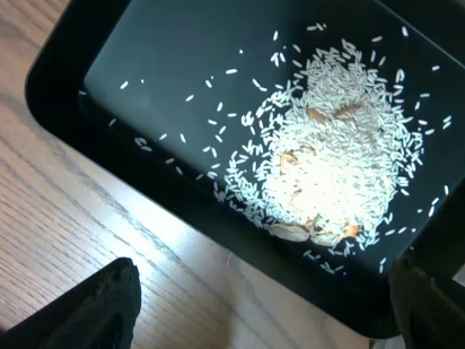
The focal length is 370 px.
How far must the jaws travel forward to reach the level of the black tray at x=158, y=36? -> ~173 millimeters
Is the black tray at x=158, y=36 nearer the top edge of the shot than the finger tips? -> yes
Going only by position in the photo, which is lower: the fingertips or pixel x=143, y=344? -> pixel x=143, y=344
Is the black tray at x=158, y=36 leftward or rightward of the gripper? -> left
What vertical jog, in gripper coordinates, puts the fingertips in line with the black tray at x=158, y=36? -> 32 millimeters up
